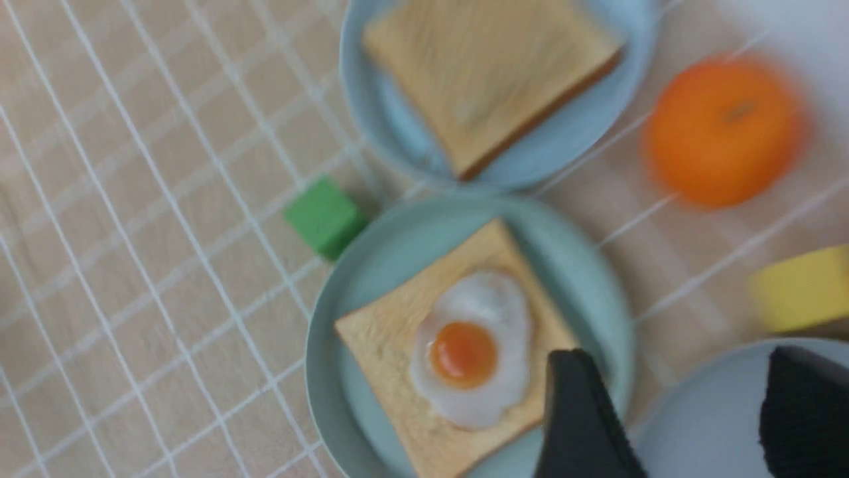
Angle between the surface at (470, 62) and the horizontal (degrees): 14
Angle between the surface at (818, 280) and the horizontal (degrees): 4
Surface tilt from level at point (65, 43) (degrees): 0
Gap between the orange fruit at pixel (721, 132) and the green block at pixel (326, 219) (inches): 6.5
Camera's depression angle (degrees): 75
